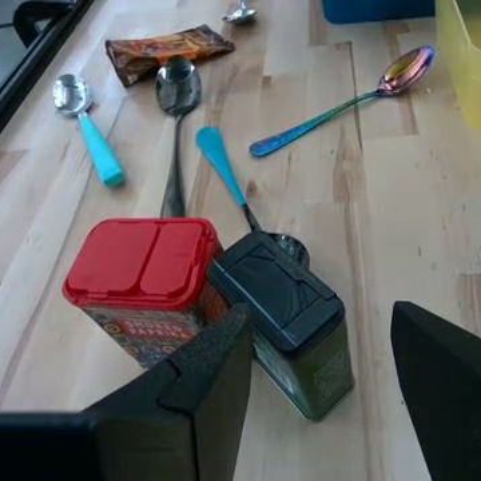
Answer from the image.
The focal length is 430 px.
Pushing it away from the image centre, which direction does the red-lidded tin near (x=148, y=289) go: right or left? left
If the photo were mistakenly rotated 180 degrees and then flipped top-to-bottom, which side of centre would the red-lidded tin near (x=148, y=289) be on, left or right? right
